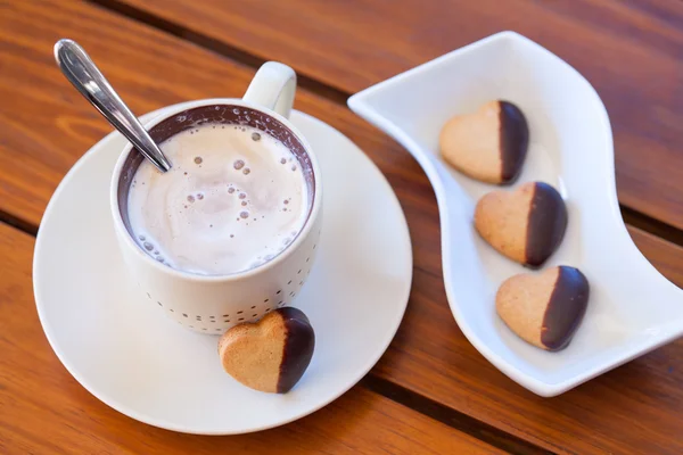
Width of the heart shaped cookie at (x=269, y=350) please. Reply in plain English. Probably around 3.7 centimetres.
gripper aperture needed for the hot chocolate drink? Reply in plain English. Just about 7.0 centimetres.
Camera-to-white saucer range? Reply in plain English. 44.9 centimetres, roughly.
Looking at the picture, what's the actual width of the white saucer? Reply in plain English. Maybe 14.8 centimetres.
